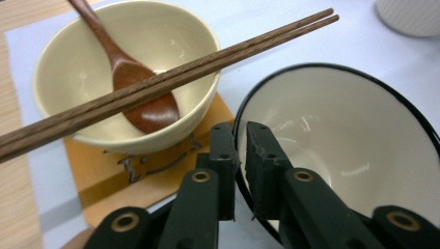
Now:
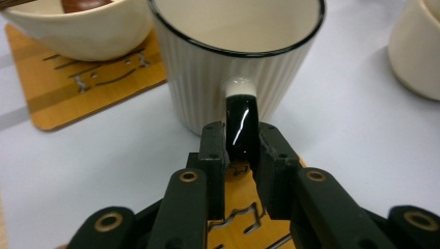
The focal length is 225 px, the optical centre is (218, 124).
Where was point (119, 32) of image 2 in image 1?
[179, 136]
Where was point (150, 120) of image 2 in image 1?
hidden
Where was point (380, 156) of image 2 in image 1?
out of view
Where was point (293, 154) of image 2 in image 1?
on the gripper
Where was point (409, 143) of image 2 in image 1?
out of view
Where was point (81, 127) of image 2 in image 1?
hidden
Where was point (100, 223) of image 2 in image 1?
on the gripper
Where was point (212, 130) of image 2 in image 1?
on the gripper
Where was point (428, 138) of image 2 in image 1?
out of view
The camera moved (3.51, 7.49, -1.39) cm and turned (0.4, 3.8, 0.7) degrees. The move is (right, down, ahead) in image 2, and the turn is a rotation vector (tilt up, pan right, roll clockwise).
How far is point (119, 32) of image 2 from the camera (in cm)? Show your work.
Same point in image 1: (179, 136)
Lens distortion: small
Without the rotation = (179, 136) rotated by (-0.4, -3.8, -0.7) degrees = (164, 138)
Disparity in y = 138 - 32 = 106 px
Pixels from centre = 138 - 124 = 14 px
Depth = (focal length * move down - pixels from centre * move ahead) / disparity = (225 * 7.49 - 14 * (-1.39)) / 106 = (1685.25 - (-19.46)) / 106 = 1704.71 / 106 = 16.1 cm
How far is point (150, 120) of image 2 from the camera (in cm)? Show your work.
Same point in image 1: hidden, so can't triangulate
Depth by eye ≈ 18.1 cm
